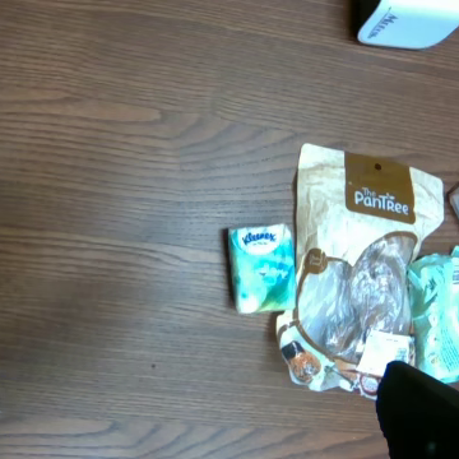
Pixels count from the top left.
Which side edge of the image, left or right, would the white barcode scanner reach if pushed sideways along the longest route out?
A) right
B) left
B
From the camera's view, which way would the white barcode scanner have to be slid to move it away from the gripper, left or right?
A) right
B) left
A
